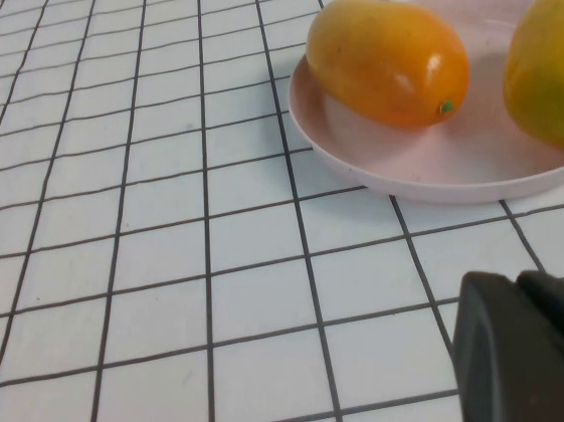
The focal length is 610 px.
Would tapping the fruit seen at (x=382, y=55) from the left move it closer to the middle of the image? Return JSON.
Answer: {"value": "no"}
Would turning the camera right reduce the error in centring the fruit seen at (x=382, y=55)? Return JSON.
Answer: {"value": "yes"}
